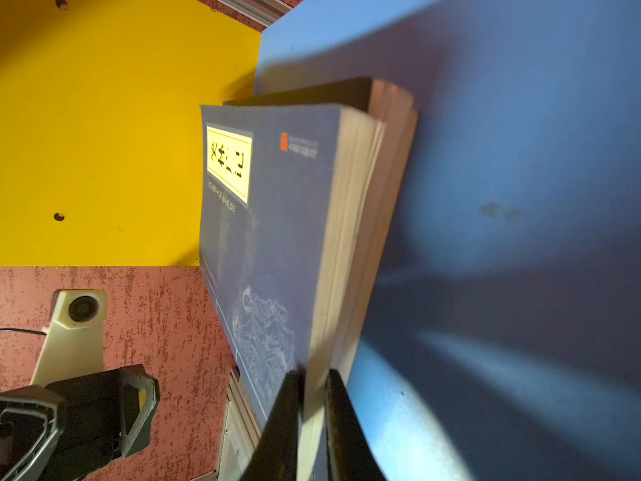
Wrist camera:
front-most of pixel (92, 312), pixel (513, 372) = pixel (513, 372)
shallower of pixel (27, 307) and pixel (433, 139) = pixel (433, 139)
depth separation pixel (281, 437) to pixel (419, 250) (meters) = 0.030
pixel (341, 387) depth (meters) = 0.085
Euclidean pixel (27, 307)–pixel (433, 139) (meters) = 0.624
